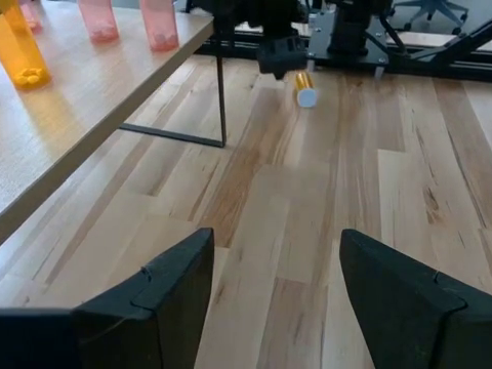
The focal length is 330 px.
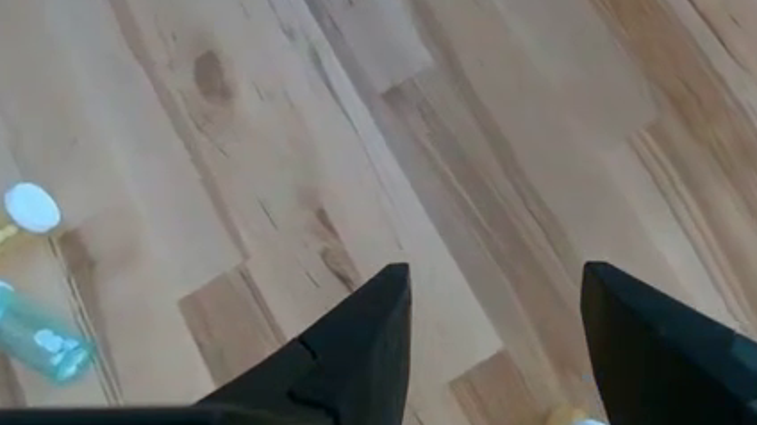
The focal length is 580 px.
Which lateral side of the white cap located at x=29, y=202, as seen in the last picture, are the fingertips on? right
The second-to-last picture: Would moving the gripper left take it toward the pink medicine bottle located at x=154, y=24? yes
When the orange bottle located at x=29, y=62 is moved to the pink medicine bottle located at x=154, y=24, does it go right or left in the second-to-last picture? right
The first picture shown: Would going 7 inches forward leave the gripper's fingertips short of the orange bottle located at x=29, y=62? no
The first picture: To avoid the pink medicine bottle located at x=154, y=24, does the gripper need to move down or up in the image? down
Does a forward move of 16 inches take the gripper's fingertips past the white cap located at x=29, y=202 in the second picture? yes
